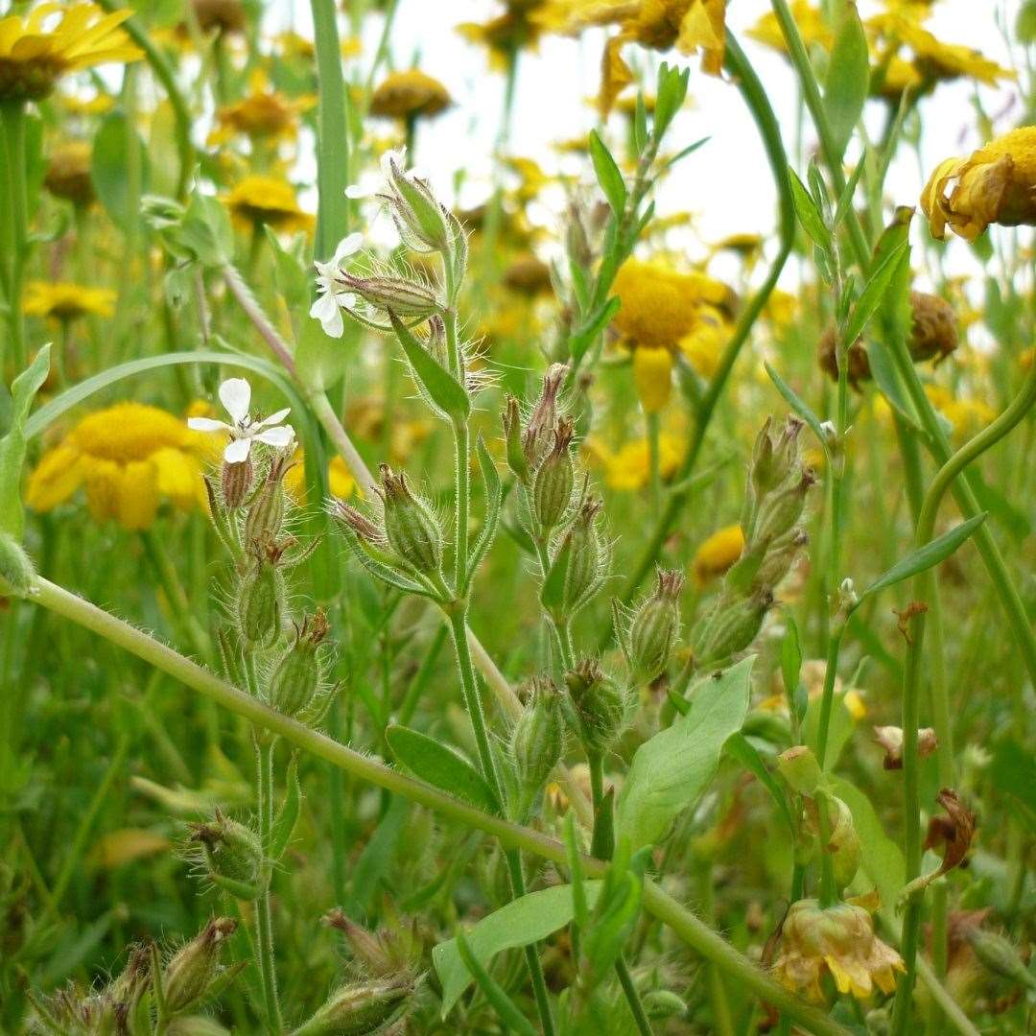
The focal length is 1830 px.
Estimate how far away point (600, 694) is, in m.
0.180
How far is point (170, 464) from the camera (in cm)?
28.6
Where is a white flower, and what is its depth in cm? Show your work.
Location: (245, 423)
Endpoints: (190, 417), (290, 441)
Apparent span = √((290 − 190)² + (441 − 417)²) = 103 px
True span ≈ 1.1 cm
Depth = focal length × true span ÷ apparent span = 1830 × 1.1 ÷ 103 = 19.5 cm
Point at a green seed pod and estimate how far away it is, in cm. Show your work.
Location: (536, 741)
Endpoints: (523, 818), (547, 678)
Apparent span = √((547 − 523)² + (818 − 678)²) = 142 px
True span ≈ 1.4 cm
Depth = focal length × true span ÷ apparent span = 1830 × 1.4 ÷ 142 = 18.0 cm
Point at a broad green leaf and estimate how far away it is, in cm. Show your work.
Location: (682, 759)
Endpoints: (620, 843), (752, 655)
Apparent span = √((752 − 620)² + (843 − 655)²) = 230 px
True span ≈ 2.2 cm
Depth = focal length × true span ÷ apparent span = 1830 × 2.2 ÷ 230 = 17.5 cm
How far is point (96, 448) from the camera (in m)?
0.287
